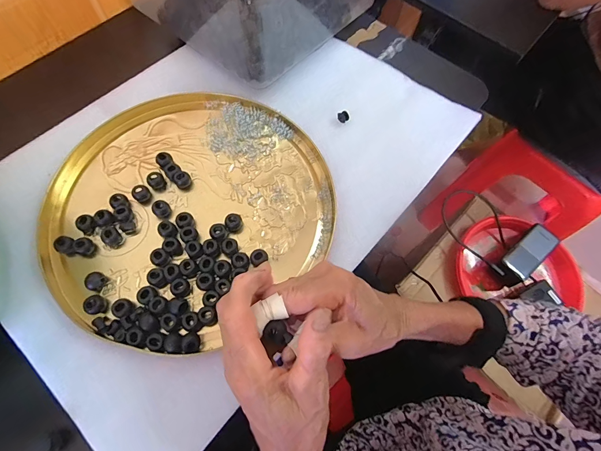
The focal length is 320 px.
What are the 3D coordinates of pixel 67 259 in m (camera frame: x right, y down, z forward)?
(-0.232, 0.034, 0.322)

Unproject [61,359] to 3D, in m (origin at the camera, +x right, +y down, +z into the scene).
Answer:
(-0.216, 0.121, 0.292)

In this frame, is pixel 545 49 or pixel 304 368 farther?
pixel 545 49

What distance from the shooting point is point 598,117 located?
63.8 centimetres

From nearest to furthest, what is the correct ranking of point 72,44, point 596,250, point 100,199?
point 100,199 < point 72,44 < point 596,250

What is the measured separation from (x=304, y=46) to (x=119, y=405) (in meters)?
0.442

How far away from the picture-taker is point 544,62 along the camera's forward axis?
665mm

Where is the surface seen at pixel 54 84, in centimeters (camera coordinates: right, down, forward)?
(-36.3, -20.8, 47.7)

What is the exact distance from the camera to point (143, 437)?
10.71 inches

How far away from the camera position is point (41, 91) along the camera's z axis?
47.1cm

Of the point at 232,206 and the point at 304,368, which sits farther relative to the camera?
the point at 232,206

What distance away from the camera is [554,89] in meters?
0.675

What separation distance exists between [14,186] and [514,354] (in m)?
0.549

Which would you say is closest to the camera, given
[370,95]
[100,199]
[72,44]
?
[100,199]

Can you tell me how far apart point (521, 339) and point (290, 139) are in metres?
0.313

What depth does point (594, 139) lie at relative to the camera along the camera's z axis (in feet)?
2.203

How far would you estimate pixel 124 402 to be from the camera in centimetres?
28.2

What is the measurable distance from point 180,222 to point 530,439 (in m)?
0.374

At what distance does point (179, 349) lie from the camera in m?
0.281

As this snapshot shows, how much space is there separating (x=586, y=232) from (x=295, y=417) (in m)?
1.853

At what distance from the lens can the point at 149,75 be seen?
436mm

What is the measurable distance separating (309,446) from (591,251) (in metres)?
1.902

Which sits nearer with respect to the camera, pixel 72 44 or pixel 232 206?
pixel 232 206
